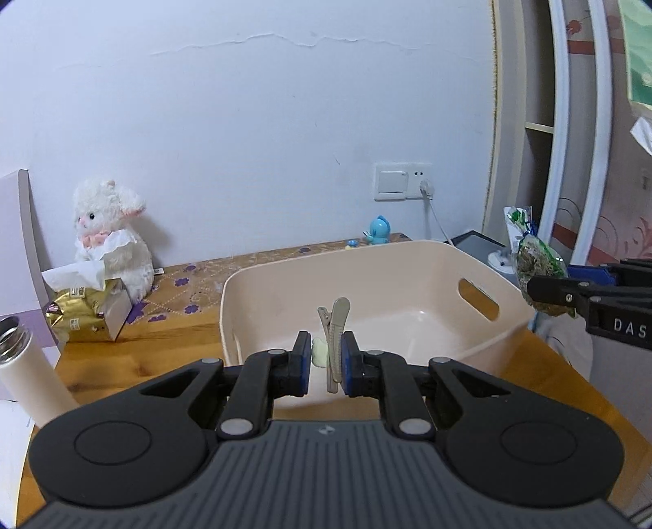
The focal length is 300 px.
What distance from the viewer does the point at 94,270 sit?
0.370m

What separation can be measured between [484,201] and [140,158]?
0.906 m

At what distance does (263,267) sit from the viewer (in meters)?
0.341

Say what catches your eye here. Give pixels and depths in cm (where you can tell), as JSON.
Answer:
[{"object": "pale yellow charm", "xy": [320, 353]}, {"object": "wooden desk", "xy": [170, 337], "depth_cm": 39.7}]

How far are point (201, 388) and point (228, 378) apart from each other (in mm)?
17

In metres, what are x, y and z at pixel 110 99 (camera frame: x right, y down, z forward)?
(-0.410, -0.318, 0.404)

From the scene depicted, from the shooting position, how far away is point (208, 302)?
0.481 m

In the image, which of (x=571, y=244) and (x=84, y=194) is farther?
(x=571, y=244)

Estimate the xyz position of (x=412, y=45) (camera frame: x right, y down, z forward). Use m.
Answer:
(0.198, -0.510, 0.547)

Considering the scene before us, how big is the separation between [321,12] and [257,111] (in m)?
0.261

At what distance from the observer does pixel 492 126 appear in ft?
2.342

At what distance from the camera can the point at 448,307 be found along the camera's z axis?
1.304 ft

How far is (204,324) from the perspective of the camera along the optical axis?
0.428 m

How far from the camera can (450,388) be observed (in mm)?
75

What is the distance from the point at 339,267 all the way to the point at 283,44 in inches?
18.02

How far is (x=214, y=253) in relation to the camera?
2.054 ft

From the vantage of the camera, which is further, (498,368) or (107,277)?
(107,277)

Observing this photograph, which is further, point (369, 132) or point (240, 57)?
point (369, 132)
